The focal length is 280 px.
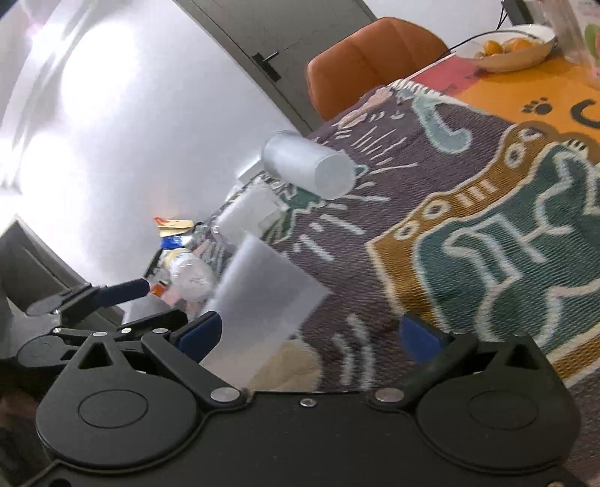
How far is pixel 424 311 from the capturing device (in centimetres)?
16.0

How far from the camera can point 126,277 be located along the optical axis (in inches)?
88.32

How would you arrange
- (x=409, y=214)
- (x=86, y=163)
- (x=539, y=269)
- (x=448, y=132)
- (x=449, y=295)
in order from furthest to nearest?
1. (x=86, y=163)
2. (x=448, y=132)
3. (x=409, y=214)
4. (x=449, y=295)
5. (x=539, y=269)

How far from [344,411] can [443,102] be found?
34.2 centimetres

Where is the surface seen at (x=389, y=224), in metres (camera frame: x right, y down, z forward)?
(0.070, -0.020, 0.235)

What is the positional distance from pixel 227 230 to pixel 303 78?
59.38 inches

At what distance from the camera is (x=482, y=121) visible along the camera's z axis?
0.670 ft

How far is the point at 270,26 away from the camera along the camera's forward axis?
127.0cm

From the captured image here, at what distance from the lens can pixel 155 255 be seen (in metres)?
2.096

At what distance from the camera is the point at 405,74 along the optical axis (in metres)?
0.696

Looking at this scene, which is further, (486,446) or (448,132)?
(448,132)

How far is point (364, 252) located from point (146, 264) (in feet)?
8.015

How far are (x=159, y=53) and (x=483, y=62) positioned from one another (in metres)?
1.832

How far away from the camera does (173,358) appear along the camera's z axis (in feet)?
0.227

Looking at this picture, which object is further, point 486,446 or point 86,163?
point 86,163

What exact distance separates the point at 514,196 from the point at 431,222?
69 millimetres

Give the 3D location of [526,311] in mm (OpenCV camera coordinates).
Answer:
(115, 33, 111)

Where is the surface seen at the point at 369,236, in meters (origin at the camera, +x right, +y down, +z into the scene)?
(0.053, -0.010, 0.241)

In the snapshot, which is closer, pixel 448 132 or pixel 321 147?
pixel 448 132

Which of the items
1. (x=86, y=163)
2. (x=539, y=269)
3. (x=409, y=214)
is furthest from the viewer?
(x=86, y=163)

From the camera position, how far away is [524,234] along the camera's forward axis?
0.138 metres

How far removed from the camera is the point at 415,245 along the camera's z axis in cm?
19.3

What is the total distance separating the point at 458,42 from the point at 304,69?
943 mm
